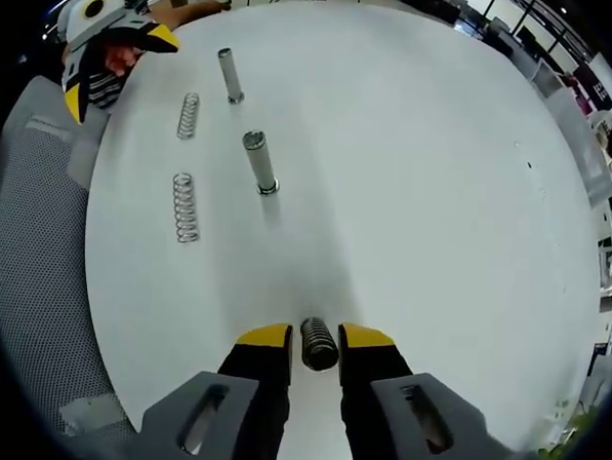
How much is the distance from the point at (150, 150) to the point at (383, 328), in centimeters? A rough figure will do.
25 cm.
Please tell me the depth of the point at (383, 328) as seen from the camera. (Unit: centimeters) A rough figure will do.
13 cm.
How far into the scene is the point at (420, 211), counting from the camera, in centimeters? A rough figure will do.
15 cm.
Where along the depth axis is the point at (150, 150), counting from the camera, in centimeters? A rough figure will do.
16 cm.
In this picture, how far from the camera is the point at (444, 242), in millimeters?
149 mm.
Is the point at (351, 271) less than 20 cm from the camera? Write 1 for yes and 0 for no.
1
